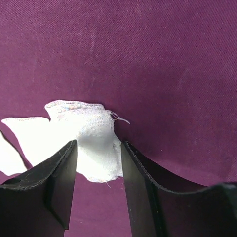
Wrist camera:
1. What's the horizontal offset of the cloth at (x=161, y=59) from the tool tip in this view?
3.4 cm to the right.
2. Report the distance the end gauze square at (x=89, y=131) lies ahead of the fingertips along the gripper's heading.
0.8 cm.
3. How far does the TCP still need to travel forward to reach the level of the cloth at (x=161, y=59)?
1.2 cm.
